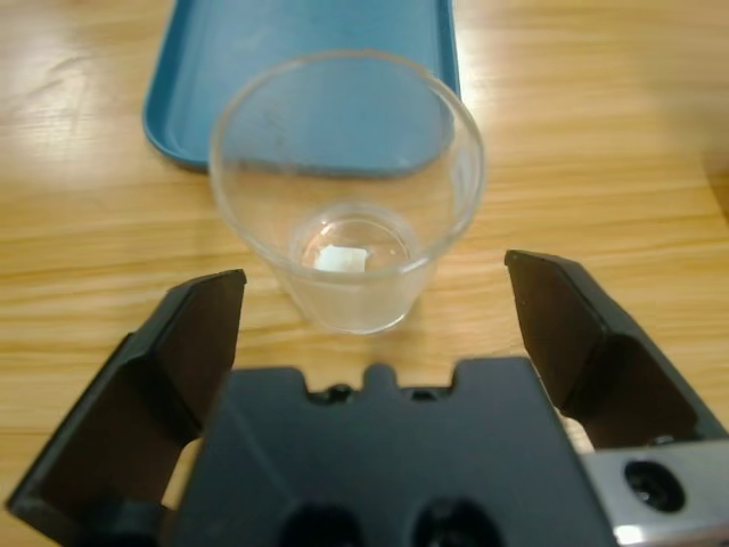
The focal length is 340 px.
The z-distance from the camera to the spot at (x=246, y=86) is 7.9in.
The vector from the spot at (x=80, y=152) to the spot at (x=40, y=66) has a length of 3.3in.
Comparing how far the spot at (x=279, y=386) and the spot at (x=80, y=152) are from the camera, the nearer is the spot at (x=279, y=386).
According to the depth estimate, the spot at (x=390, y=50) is 8.3in from the camera.
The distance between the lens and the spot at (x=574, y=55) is 8.6in.
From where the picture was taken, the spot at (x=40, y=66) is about 8.0in away.
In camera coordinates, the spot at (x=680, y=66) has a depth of 8.7in.
